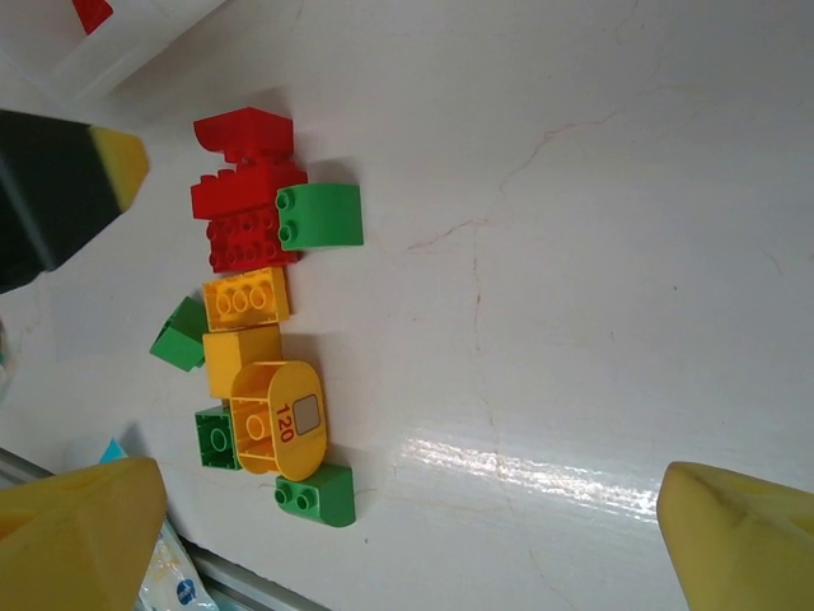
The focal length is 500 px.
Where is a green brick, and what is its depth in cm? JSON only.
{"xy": [216, 438], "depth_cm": 28.2}
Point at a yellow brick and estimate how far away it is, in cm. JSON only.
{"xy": [230, 350], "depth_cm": 28.0}
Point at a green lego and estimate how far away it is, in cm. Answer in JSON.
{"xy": [321, 499], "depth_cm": 25.7}
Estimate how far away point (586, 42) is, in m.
0.196
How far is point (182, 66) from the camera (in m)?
0.330
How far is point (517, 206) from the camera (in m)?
0.217
